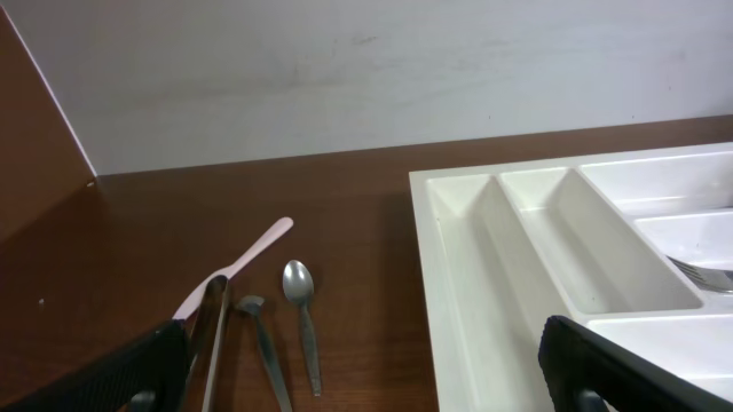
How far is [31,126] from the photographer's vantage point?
1.846 feet

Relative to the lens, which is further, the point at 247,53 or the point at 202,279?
the point at 247,53

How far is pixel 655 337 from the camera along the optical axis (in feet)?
0.751

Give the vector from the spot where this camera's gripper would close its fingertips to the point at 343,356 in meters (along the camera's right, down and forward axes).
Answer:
(-0.019, 0.082, 0.192)

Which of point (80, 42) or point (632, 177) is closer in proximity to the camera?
point (632, 177)

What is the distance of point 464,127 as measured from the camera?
59.1 centimetres

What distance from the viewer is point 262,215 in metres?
0.480

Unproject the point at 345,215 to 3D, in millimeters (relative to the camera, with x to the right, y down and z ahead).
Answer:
(-28, 11, 456)

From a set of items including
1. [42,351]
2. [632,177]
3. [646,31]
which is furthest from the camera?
[646,31]

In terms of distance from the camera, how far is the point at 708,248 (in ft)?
1.034

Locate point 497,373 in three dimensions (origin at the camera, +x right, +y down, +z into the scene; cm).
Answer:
(9.1, 11.8, 26.1)

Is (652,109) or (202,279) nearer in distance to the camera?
(202,279)

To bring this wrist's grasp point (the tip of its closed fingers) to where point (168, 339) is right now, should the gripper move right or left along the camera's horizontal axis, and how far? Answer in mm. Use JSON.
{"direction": "left", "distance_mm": 46}

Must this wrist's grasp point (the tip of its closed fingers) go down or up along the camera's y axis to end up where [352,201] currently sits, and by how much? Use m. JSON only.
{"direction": "up", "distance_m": 0.040}

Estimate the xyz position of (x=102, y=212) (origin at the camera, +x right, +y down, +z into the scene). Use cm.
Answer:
(-39.6, 0.8, 54.9)

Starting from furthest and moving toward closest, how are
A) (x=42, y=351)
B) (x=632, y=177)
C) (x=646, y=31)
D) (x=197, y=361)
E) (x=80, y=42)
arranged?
1. (x=80, y=42)
2. (x=646, y=31)
3. (x=632, y=177)
4. (x=42, y=351)
5. (x=197, y=361)

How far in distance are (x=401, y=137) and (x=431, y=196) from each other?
0.224 metres

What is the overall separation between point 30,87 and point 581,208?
0.782 meters

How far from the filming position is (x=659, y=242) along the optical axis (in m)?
0.317

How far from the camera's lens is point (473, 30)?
516 mm

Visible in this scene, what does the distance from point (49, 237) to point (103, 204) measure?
8.7cm

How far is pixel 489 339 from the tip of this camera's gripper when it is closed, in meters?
0.223

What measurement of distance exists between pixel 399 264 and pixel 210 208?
0.964ft

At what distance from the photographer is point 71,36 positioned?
0.551 metres

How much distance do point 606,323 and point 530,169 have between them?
0.206 meters

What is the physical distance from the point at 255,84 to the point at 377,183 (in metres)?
0.251

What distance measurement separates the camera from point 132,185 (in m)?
0.617
